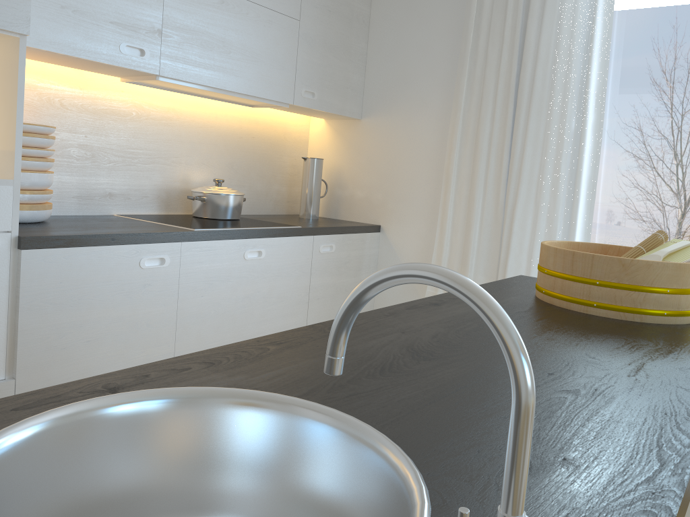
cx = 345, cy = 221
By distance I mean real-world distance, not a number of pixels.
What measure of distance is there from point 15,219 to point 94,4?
833mm

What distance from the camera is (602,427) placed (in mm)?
694

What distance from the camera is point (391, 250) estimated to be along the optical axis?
11.1 feet

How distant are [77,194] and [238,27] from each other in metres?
1.02

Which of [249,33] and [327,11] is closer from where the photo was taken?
[249,33]

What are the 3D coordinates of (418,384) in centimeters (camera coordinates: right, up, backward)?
(10, -22, -79)

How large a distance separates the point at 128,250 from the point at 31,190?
0.42 m

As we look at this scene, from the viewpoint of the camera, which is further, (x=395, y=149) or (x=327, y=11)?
(x=395, y=149)

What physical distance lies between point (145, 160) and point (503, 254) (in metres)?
1.76

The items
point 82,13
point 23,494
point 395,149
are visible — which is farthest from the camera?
point 395,149

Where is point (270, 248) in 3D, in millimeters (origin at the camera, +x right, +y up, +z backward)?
(-337, -123, -2699)

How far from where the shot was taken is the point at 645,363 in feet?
3.23

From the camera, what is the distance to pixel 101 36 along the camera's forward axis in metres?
2.15

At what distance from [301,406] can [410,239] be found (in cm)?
266

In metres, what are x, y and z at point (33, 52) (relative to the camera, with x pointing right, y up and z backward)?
(-1.08, 0.58, -2.07)

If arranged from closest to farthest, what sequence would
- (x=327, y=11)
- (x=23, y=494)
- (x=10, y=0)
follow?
1. (x=23, y=494)
2. (x=10, y=0)
3. (x=327, y=11)

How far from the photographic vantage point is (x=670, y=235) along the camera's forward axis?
8.63ft

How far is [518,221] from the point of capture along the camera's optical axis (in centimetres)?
282

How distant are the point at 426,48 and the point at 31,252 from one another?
88.0 inches

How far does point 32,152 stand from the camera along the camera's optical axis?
2106mm

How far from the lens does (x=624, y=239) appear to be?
2739mm

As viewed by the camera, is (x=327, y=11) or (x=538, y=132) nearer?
(x=538, y=132)

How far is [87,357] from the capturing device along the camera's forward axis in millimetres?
2030
